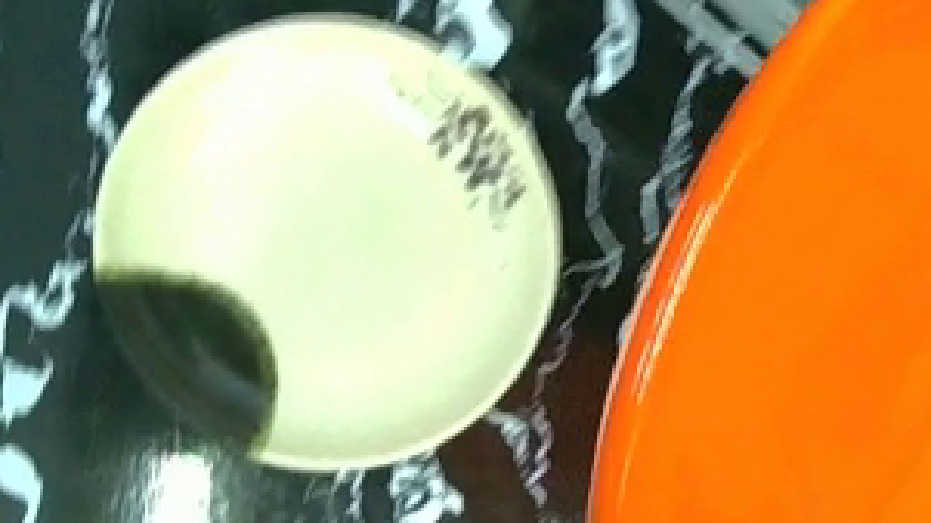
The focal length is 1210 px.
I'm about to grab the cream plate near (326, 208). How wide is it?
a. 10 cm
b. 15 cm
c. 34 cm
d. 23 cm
b. 15 cm
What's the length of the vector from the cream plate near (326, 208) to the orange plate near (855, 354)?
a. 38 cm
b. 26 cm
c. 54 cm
b. 26 cm
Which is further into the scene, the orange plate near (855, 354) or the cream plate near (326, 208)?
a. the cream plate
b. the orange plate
a. the cream plate
